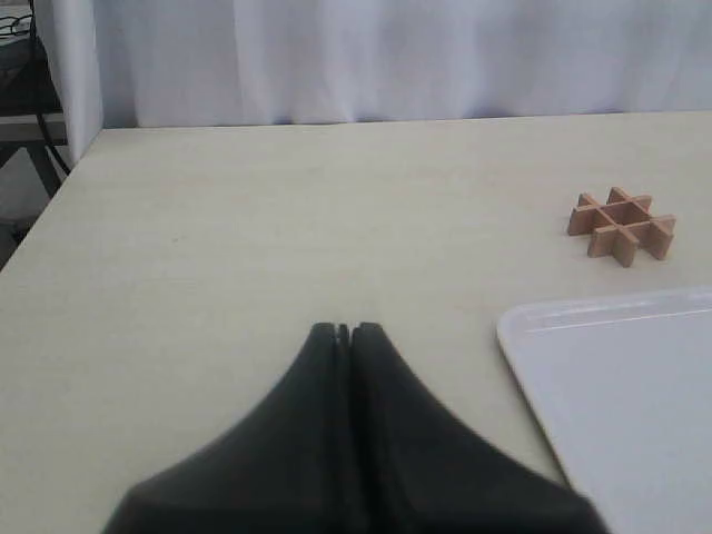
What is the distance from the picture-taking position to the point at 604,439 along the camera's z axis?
0.996 ft

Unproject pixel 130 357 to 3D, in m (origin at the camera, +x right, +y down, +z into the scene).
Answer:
(-0.144, 0.075, 0.356)

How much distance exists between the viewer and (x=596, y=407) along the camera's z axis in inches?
12.68

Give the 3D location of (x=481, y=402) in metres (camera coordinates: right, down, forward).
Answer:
(0.076, 0.095, 0.327)

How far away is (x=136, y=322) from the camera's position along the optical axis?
38.4 cm

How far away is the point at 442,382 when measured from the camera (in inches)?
13.36

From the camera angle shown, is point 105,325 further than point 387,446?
Yes

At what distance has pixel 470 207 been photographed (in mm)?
511

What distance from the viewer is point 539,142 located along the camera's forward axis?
62.9 cm

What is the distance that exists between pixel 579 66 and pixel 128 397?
0.604m

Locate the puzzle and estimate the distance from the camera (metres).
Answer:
(622, 226), 0.443 metres

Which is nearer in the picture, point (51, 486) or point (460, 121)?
point (51, 486)

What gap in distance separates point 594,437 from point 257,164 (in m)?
0.409

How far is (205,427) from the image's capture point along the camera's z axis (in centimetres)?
31.0

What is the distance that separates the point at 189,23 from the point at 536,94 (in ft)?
1.356

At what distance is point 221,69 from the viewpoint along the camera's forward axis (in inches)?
24.43

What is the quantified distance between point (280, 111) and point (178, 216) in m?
0.220
